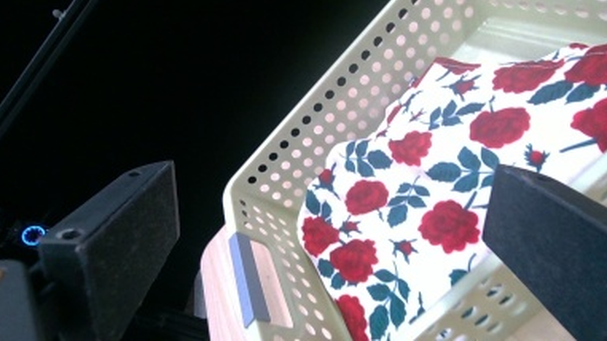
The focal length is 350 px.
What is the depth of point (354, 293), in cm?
23.0
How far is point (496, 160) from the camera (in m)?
0.21
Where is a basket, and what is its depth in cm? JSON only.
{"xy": [478, 10], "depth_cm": 30.4}
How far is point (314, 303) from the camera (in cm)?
25.0
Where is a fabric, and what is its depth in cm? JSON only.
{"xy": [534, 115], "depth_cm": 20.4}
